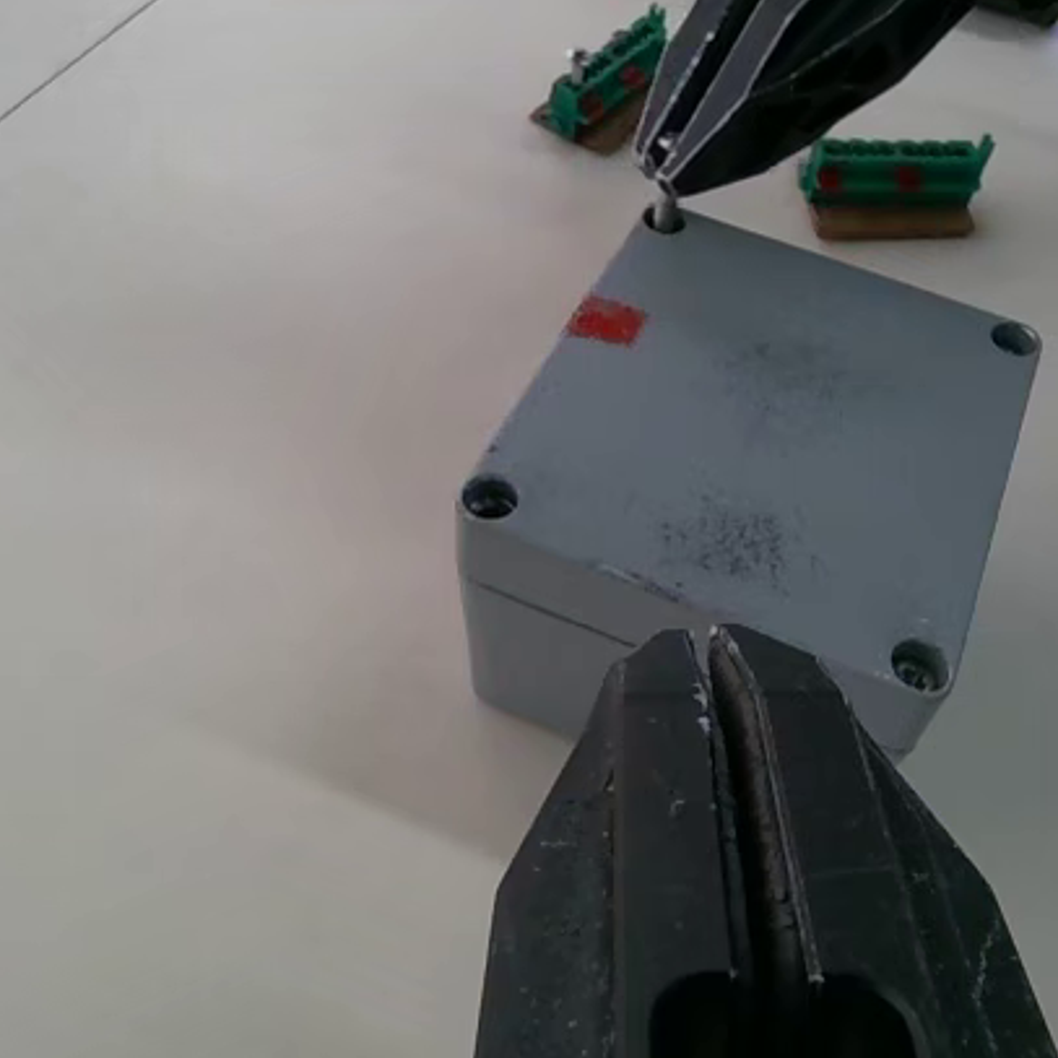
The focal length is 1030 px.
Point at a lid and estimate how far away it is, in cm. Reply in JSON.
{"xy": [773, 456], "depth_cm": 13.8}
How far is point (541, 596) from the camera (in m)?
0.136
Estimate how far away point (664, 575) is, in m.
0.125
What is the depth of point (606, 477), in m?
0.134
